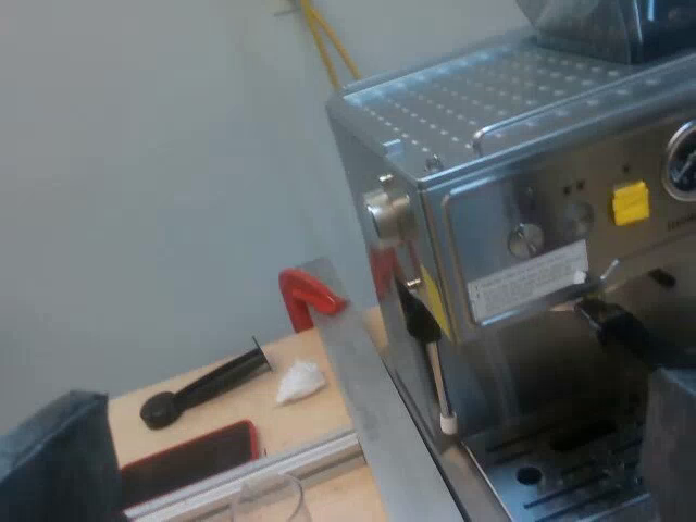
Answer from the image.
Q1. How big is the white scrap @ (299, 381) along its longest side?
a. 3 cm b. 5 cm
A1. b. 5 cm

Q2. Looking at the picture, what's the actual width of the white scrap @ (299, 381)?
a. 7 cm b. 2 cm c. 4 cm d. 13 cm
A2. c. 4 cm

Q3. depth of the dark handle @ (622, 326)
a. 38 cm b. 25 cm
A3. a. 38 cm

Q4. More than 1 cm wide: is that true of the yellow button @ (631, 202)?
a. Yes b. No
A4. a. Yes

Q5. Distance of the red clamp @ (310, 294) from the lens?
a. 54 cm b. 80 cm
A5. b. 80 cm

